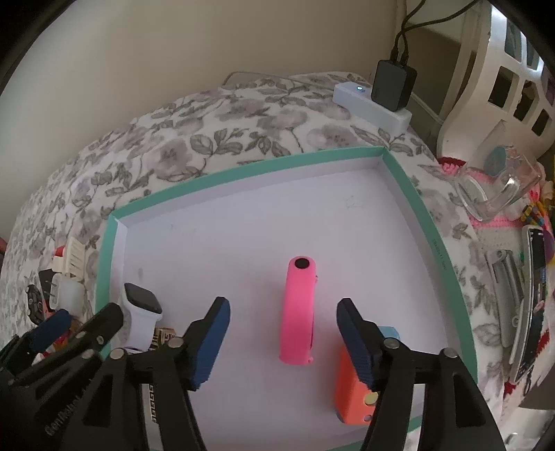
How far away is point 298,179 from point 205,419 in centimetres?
22.8

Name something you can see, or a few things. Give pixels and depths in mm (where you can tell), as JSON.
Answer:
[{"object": "phone", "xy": [531, 302]}, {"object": "teal-rimmed white box", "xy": [104, 257], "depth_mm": 155}, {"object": "orange block", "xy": [350, 389], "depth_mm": 104}, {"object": "pink wristband", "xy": [298, 312], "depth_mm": 101}, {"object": "clear glass mug", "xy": [500, 187]}, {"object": "white smartwatch", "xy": [141, 309], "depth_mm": 122}]

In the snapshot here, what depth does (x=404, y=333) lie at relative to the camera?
133mm

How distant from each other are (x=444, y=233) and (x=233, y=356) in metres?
0.219

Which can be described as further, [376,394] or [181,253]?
[181,253]

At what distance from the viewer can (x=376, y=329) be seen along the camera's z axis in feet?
0.263

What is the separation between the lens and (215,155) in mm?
230

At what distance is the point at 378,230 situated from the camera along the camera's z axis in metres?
0.171

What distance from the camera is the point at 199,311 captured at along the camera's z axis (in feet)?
0.504

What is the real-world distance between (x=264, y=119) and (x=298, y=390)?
30.3 centimetres

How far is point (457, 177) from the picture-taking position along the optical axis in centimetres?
20.1

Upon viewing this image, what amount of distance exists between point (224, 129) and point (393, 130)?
22.6cm

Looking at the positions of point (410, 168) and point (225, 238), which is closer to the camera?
point (225, 238)

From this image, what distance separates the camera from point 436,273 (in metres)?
0.142

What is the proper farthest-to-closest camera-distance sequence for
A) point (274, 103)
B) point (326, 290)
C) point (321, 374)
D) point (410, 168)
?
point (274, 103)
point (410, 168)
point (326, 290)
point (321, 374)

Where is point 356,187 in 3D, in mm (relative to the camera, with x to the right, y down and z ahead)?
(72, -55, 191)

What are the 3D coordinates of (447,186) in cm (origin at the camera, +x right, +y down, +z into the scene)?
(19.9, -6.9, 19.1)

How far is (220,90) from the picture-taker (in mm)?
317
